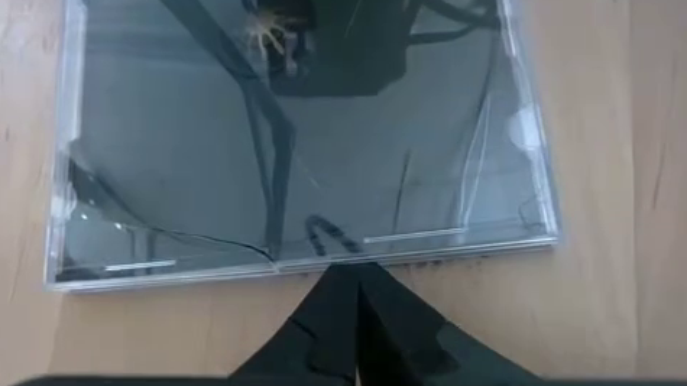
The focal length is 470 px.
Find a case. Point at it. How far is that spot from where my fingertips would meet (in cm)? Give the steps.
Where the fingertips would meet: at (351, 292), depth ≈ 10.9 cm
Case: at (295, 116), depth ≈ 11.4 cm
Forward = object depth − fingertip depth = 11.4 − 10.9 = 0.5 cm
Right of the fingertips ≈ -1.3 cm
Down from the fingertips ≈ -4.2 cm
Distance = √(forward² + right² + down²) = √(0.5² + (-1.3)² + (-4.2)²) = 4.4 cm
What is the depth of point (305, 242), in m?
0.107
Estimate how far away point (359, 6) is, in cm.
11.6
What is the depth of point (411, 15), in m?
0.113
